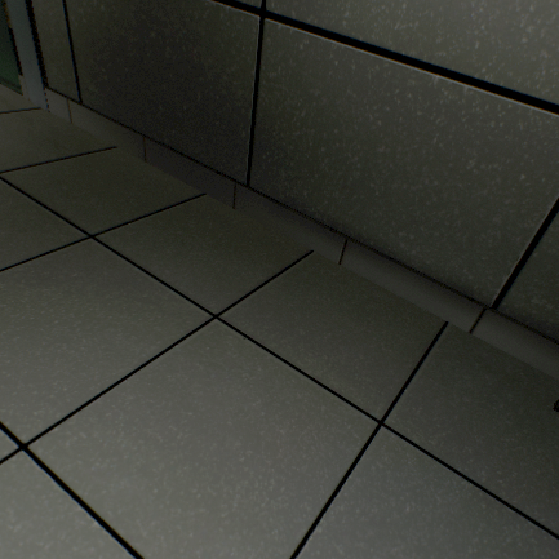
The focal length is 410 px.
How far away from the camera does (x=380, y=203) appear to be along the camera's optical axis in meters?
1.23

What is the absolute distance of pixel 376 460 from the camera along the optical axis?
818mm

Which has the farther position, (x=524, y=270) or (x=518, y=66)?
(x=524, y=270)

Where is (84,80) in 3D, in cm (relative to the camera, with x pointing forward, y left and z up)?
(183, 78, 79)

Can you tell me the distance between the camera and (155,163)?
1745 millimetres

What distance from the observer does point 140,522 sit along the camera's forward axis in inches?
26.5

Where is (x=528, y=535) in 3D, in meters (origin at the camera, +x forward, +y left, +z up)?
(0.73, -0.49, -0.50)

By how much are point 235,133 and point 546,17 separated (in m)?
0.91

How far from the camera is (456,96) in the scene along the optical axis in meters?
1.01

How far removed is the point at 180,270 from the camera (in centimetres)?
124

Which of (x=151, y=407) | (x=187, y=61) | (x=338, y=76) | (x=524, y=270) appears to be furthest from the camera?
(x=187, y=61)

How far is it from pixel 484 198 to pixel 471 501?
72 cm

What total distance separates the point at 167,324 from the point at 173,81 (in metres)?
0.93

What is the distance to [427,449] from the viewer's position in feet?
2.80

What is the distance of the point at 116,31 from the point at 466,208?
53.6 inches

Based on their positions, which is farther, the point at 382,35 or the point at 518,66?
the point at 382,35

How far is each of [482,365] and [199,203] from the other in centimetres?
111

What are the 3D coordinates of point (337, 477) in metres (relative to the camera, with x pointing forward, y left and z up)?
(0.78, -0.12, -0.39)

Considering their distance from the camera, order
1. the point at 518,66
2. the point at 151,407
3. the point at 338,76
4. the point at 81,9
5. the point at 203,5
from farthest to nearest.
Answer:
the point at 81,9
the point at 203,5
the point at 338,76
the point at 518,66
the point at 151,407

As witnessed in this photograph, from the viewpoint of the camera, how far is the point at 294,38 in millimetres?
1201

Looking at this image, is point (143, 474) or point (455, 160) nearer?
point (143, 474)

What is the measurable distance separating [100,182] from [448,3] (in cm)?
123

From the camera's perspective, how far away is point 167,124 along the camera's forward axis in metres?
1.64
